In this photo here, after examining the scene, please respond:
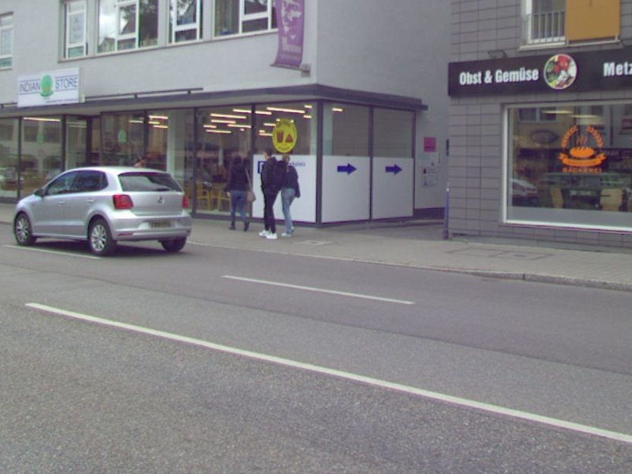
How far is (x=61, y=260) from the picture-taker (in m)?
11.3

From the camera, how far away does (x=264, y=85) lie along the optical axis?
61.7 ft

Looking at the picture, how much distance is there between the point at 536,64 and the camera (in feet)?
45.1

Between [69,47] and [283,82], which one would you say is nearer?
[283,82]

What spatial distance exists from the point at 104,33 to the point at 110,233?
13285 mm

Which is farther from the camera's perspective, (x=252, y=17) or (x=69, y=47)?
(x=69, y=47)

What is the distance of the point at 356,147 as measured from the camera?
2233 cm

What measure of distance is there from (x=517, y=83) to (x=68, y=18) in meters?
16.0

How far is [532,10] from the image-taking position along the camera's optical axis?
14.1 m

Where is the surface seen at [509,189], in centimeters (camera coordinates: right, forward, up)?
(368, 1477, 90)

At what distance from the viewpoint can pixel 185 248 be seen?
13.8 m

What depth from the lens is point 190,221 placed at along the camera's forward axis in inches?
469

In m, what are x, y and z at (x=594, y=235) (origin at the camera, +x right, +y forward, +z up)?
(4.82, 13.54, 0.05)

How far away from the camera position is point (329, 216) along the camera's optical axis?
18.4 meters

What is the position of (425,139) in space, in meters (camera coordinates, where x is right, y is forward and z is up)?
(3.04, 21.28, 2.60)

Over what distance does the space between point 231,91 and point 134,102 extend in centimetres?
420

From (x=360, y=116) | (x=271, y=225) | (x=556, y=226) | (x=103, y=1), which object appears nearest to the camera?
(x=556, y=226)

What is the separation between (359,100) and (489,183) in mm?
5353

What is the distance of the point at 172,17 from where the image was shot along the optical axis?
69.1ft

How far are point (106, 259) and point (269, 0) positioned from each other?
9382 mm

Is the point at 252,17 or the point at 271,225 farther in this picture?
the point at 252,17

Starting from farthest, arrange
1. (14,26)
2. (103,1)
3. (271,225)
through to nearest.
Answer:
1. (14,26)
2. (103,1)
3. (271,225)

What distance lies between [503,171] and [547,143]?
2.38 meters
